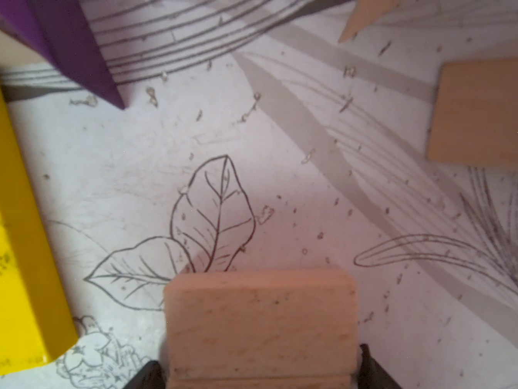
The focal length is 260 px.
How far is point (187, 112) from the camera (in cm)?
8.7
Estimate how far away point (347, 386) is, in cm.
8.3
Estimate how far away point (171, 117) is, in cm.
8.7
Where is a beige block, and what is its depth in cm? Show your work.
Pixel: (271, 323)
Endpoints: (167, 327), (356, 320)
Apparent size = √((356 − 167)² + (327 − 320)²) = 189 px
Actual size ≈ 5.9 cm
Depth = focal length × actual size / apparent size = 260 × 5.9 / 189 = 8.1 cm
